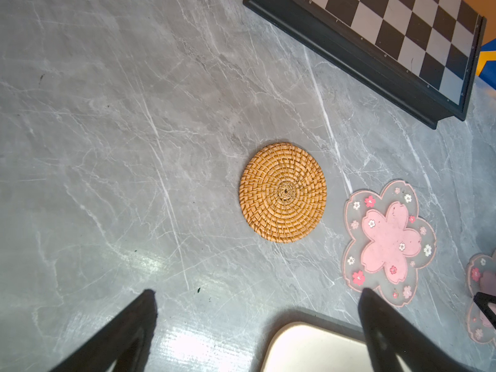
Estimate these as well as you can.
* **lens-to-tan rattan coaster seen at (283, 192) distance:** 24 cm.
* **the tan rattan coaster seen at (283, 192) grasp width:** 11 cm.
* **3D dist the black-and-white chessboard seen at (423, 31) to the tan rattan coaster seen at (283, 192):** 27 cm.
